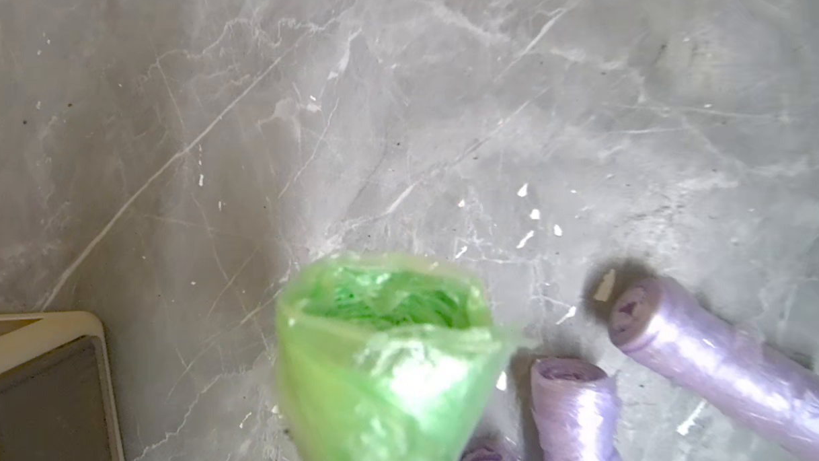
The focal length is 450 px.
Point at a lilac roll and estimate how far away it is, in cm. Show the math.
Pixel: (803, 410)
Endpoints: (724, 412), (764, 345)
Span in the image = sqrt((764 - 724)^2 + (412 - 345)^2) = 78 px
Physical span ≈ 3.2 cm
Distance = focal length * physical span / span in the image = 450 * 3.2 / 78 = 18.5 cm
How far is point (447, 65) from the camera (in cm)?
22.2
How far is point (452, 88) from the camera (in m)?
0.223
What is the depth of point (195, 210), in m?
0.254
